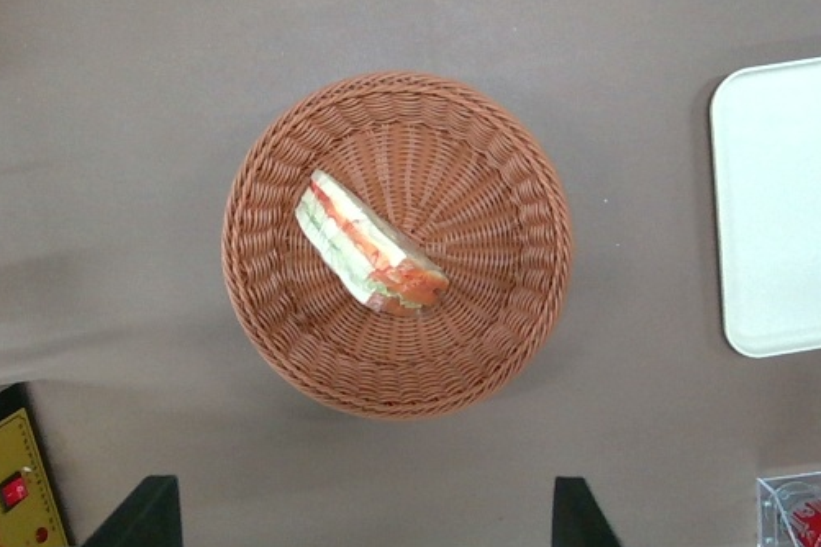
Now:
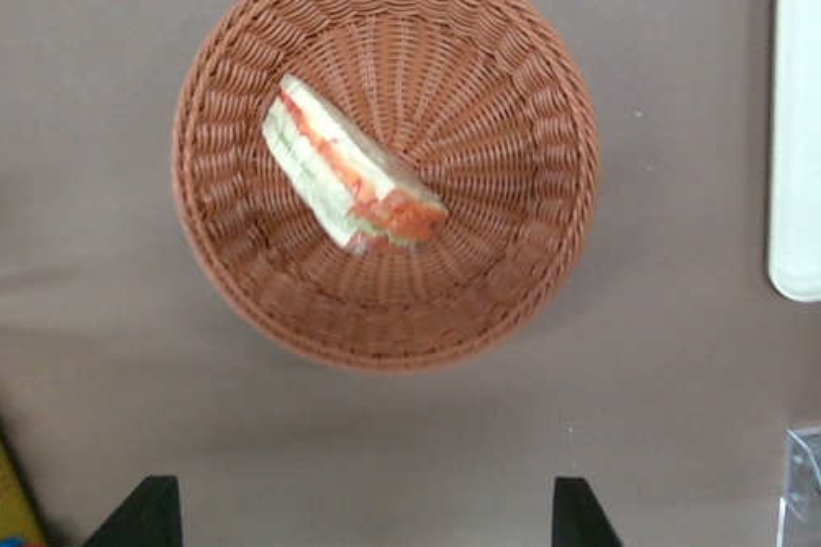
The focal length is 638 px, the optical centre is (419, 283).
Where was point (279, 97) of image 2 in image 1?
[310, 187]
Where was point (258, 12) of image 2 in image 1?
[297, 122]
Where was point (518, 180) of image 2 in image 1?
[507, 255]
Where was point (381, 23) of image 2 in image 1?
[393, 130]
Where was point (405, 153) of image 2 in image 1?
[413, 232]
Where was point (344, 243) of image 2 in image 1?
[365, 301]
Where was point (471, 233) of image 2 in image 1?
[468, 299]
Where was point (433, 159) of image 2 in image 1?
[436, 238]
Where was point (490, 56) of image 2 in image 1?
[482, 155]
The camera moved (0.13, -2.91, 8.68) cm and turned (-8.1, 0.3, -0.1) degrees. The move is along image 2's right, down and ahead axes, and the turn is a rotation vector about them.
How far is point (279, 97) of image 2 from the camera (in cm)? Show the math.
Same point in image 1: (310, 187)
Lens distortion: small
Corrected for the turn = (310, 187) rotated by (8.1, -0.3, 0.1) degrees = (303, 92)
Parallax in x = 303 - 279 = 24 px
Pixels from centre = 303 - 419 = -116 px
Depth = (focal length × move right - pixels from centre × move ahead) / parallax = (638 × 0.13 - (-116) × 8.68) / 24 = (82.94 - (-1006.88)) / 24 = 1089.82 / 24 = 45.4 cm
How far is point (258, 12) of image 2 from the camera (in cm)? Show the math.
Same point in image 1: (297, 122)
Lens distortion: small
Corrected for the turn = (297, 122) rotated by (8.1, -0.3, 0.1) degrees = (288, 21)
Parallax in x = 288 - 258 = 30 px
Pixels from centre = 288 - 419 = -131 px
Depth = (focal length × move right - pixels from centre × move ahead) / parallax = (638 × 0.13 - (-131) × 8.68) / 30 = (82.94 - (-1137.08)) / 30 = 1220.02 / 30 = 40.7 cm
